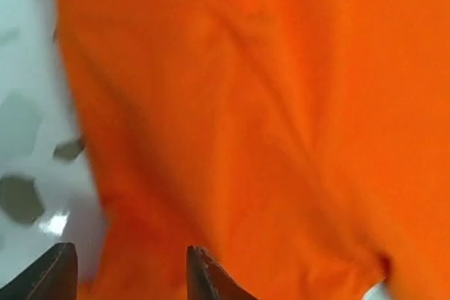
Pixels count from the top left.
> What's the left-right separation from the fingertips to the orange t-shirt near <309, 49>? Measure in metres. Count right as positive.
+0.070
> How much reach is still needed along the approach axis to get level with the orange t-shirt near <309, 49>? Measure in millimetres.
91
